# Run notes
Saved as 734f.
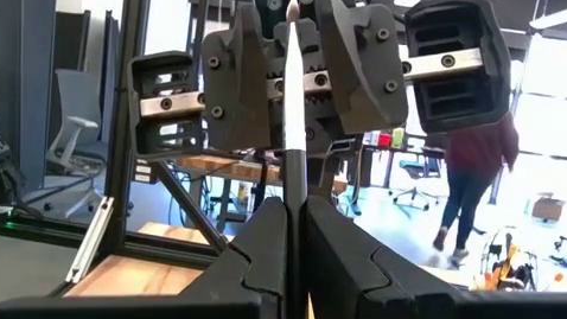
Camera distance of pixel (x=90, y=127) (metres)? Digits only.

2.65

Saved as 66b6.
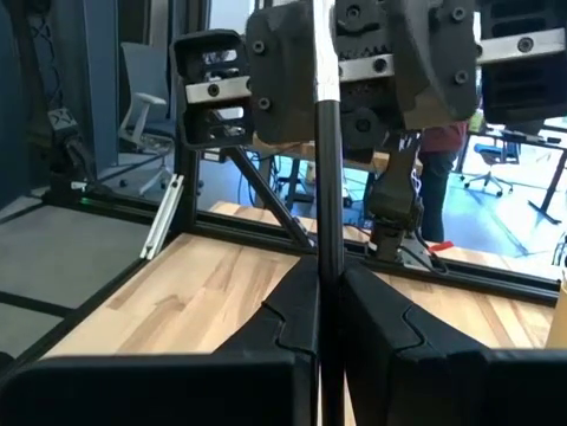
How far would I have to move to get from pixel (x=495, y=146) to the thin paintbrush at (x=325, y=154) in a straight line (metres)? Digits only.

4.87

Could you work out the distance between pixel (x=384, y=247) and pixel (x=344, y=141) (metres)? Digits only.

0.50

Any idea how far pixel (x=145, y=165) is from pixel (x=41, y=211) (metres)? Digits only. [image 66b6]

1.11

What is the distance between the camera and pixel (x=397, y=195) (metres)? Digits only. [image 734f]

4.72

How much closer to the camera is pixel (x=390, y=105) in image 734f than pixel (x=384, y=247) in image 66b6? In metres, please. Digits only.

0.48

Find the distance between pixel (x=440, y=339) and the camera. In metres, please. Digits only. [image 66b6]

0.06

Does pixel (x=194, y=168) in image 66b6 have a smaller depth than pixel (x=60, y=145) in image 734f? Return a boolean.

True

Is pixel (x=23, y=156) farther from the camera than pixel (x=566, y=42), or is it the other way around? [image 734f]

pixel (x=566, y=42)

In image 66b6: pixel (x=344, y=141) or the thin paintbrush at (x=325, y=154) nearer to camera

thin paintbrush at (x=325, y=154)

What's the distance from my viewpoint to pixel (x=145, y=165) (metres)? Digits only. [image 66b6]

3.54

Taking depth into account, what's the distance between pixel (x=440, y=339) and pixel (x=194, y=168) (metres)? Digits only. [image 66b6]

0.63

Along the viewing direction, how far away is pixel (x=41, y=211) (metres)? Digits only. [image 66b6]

2.57

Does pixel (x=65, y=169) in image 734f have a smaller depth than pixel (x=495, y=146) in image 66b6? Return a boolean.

True

